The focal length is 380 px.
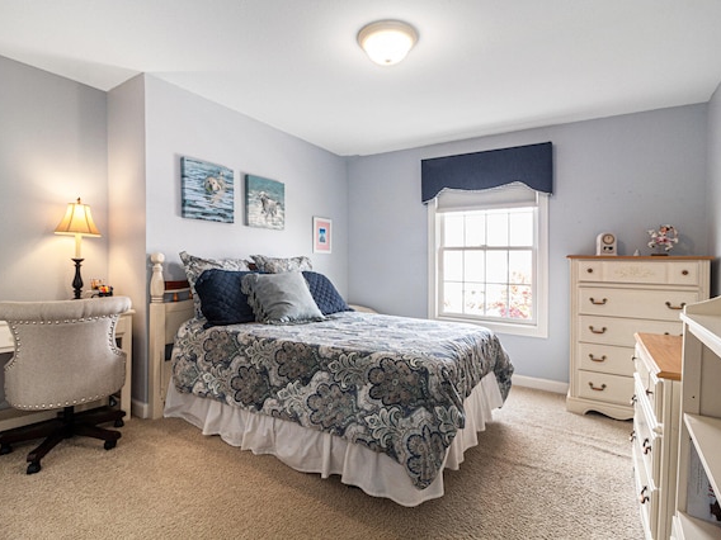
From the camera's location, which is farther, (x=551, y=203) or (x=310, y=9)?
(x=551, y=203)

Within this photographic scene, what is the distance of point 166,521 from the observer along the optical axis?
5.48ft

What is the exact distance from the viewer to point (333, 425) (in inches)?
76.9

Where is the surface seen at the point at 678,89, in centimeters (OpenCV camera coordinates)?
(233, -133, 290)

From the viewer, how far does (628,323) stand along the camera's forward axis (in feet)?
9.61

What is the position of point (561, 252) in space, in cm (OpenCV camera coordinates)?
(185, -16, 361)

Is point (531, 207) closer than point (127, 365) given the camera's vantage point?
No

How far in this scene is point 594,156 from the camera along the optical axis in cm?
345

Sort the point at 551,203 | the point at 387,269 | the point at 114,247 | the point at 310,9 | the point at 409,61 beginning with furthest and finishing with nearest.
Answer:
the point at 387,269
the point at 551,203
the point at 114,247
the point at 409,61
the point at 310,9

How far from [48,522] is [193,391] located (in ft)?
3.26

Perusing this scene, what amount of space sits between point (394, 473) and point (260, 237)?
2523mm

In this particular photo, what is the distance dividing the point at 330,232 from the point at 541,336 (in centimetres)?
249

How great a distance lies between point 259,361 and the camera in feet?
7.46

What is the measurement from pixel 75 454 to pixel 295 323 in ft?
4.88

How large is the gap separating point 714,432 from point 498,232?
119 inches

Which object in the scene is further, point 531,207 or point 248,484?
point 531,207

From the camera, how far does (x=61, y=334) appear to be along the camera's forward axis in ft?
6.71

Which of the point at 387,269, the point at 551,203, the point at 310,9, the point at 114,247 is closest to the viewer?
the point at 310,9

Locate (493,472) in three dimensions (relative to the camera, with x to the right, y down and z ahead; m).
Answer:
(0.73, 1.12, 2.15)

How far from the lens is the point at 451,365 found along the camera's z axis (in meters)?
1.89

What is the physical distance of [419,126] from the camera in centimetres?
372

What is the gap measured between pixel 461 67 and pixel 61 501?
3.33 metres

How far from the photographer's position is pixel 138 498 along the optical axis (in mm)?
1826
